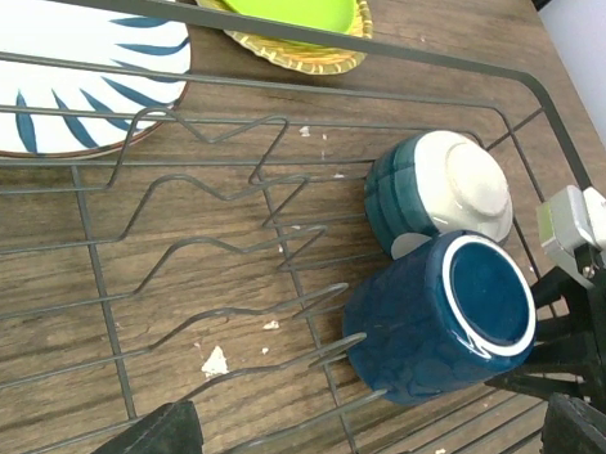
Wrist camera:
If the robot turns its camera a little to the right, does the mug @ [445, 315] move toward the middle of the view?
yes

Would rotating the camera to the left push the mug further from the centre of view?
yes

